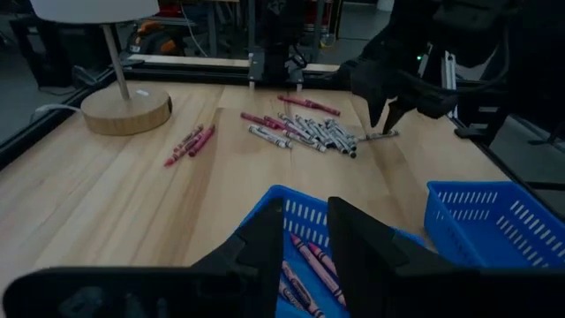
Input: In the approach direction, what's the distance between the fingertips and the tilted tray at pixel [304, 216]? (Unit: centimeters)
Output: 16.2cm
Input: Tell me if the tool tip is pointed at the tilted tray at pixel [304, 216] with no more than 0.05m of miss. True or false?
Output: false
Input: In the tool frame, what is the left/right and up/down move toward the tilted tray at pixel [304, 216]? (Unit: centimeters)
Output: right: 1.0cm / down: 9.9cm
